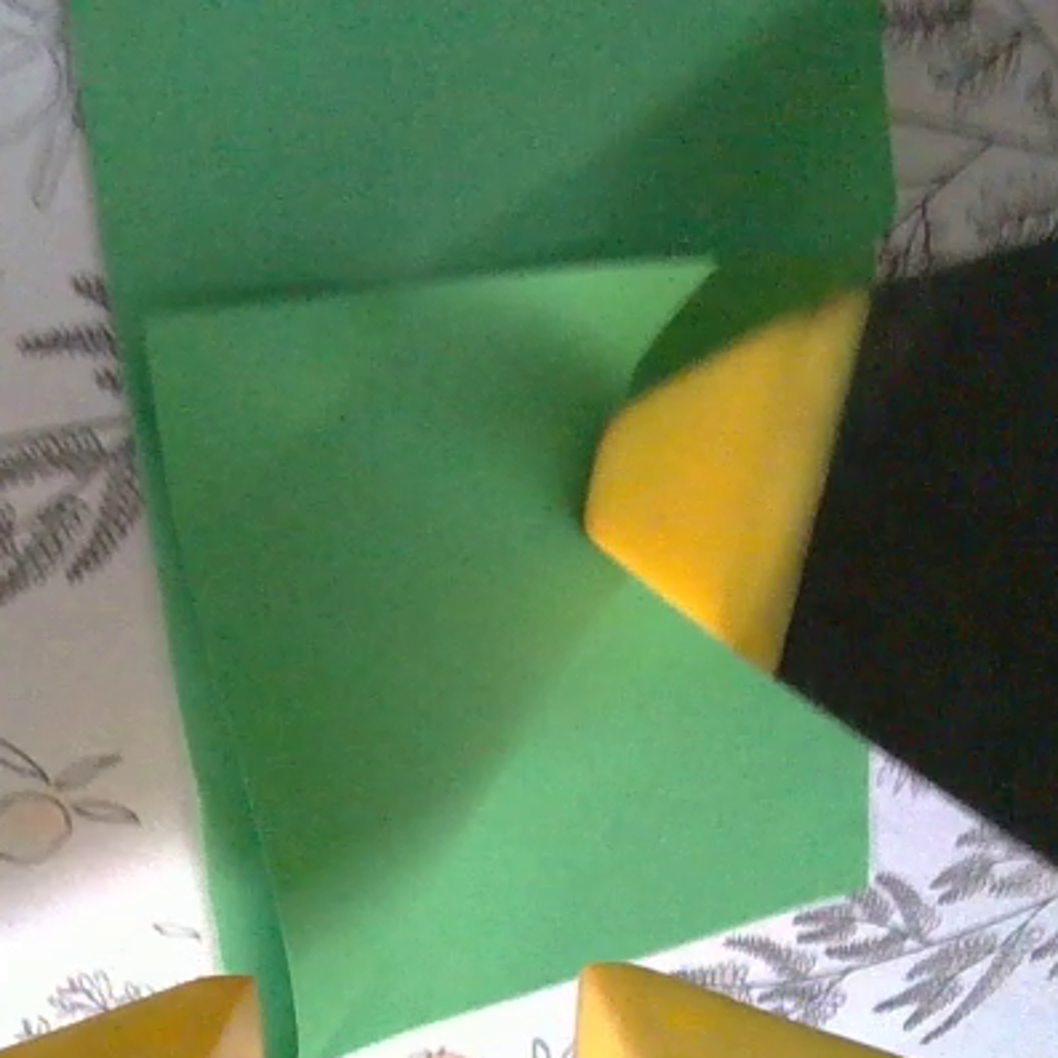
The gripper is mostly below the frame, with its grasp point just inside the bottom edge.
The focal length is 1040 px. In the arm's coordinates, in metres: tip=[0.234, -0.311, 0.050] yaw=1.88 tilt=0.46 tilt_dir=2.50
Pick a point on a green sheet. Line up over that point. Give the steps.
Green sheet: pixel (419, 744)
Where the gripper would land: (312, 881)
Error right in the image ≈ 0.013 m
Error up in the image ≈ 0.016 m
Image right, in the arm's axes = (cos(yaw), sin(yaw)) = (cos(1.88), sin(1.88)) = (-0.304, 0.953)
Image up, in the arm's axes = (-sin(yaw), cos(yaw)) = (-0.953, -0.304)
Move = error right × image right + error up × image up = 0.013 × (-0.304, 0.953) + 0.016 × (-0.953, -0.304) = (-0.019, 0.008) m
Target = tip + move = (0.234, -0.311) + (-0.019, 0.008) = (0.215, -0.303) m
Distance to move = √((-0.019)² + 0.008²) = 0.021 m
Lined up before moving (within 0.02 m)? 0.021 ≥ 0.02, so no
